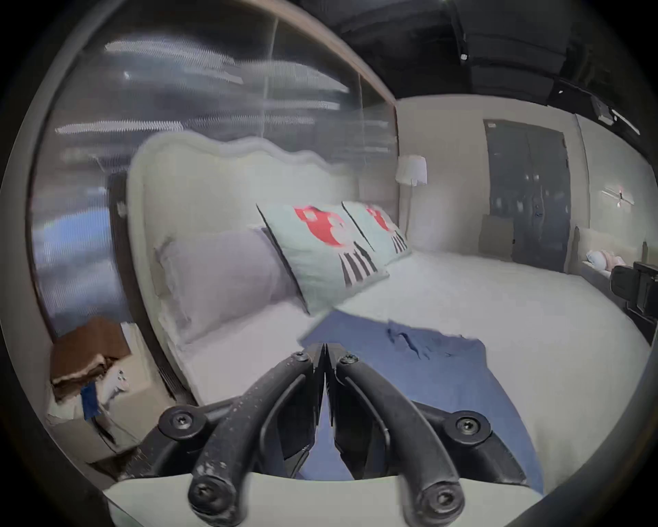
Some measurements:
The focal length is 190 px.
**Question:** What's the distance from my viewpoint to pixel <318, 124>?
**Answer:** 46 in.

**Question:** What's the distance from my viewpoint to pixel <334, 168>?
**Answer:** 51 in.

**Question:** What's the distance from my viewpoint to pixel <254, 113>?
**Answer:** 30 in.

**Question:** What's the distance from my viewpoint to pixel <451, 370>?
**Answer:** 11 in.

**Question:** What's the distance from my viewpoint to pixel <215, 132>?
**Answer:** 25 in.

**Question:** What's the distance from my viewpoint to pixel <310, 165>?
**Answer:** 43 in.

